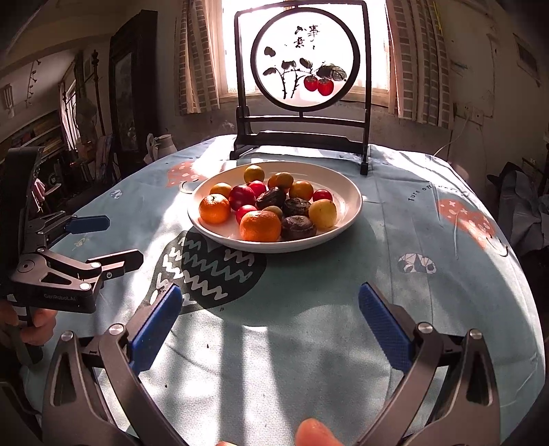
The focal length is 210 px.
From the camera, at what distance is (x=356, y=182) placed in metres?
0.403

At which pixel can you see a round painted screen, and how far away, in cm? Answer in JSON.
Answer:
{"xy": [304, 69], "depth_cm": 41.5}

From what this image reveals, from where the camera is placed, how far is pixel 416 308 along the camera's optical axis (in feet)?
0.499

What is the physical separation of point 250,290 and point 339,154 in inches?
19.38

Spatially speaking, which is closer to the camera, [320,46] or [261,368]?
[261,368]

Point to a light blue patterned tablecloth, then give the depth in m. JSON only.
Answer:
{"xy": [411, 274], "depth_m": 0.186}

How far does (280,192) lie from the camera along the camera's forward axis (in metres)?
0.293

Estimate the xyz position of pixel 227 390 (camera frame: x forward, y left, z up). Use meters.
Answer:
(0.121, 0.034, -0.127)

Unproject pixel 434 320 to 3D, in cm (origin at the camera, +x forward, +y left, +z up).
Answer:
(13.3, -14.7, -8.8)

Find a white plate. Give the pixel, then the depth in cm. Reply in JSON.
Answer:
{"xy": [347, 191], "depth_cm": 32.1}

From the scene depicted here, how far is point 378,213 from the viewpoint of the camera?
29.3 cm

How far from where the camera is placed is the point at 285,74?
449mm

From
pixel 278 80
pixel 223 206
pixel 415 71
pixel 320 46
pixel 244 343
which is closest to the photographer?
pixel 244 343

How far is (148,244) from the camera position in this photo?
272 millimetres

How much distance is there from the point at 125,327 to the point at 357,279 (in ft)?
0.667

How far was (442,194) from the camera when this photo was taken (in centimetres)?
31.9

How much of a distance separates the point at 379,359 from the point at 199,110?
4.541 ft

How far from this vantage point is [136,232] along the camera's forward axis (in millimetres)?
297

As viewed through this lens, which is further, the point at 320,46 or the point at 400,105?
the point at 400,105

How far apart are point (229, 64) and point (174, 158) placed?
0.932 meters
